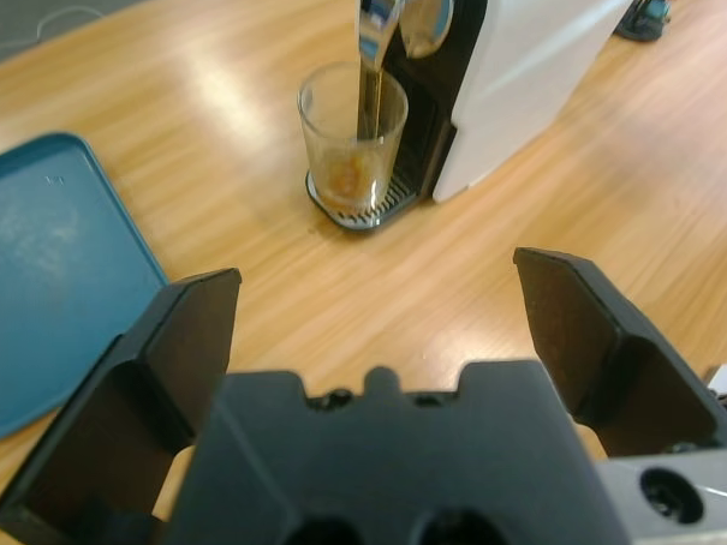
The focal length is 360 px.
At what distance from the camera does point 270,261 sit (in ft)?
1.02

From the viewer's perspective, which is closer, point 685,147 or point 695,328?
point 695,328

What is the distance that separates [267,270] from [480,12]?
0.741 ft

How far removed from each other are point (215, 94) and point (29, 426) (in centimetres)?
33.4

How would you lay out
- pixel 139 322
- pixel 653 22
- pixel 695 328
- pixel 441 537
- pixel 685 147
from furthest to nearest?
pixel 653 22 → pixel 685 147 → pixel 695 328 → pixel 139 322 → pixel 441 537

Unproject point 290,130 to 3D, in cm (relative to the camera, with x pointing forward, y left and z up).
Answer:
(37.2, 7.4, 14.3)

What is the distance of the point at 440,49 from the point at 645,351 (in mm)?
205

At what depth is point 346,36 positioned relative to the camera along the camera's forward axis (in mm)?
437

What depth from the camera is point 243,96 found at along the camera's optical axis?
15.16 inches

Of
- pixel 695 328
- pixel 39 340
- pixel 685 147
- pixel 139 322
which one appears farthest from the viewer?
pixel 685 147

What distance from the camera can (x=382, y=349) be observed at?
11.23 inches

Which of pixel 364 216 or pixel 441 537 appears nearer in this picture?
pixel 441 537

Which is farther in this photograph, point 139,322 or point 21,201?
point 21,201

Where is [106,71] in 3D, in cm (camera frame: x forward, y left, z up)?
(38.6, 26.7, 20.9)

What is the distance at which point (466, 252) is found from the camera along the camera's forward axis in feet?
1.08

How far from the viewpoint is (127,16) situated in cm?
42.3

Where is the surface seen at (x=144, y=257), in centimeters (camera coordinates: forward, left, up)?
(30.0, 18.0, 1.2)

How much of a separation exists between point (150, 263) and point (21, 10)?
2125 mm

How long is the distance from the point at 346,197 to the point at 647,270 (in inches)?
11.61

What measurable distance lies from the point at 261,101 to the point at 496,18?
10.62 inches

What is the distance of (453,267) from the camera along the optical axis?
1.055 feet

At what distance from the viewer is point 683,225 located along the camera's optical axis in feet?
1.18

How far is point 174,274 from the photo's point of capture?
299 millimetres
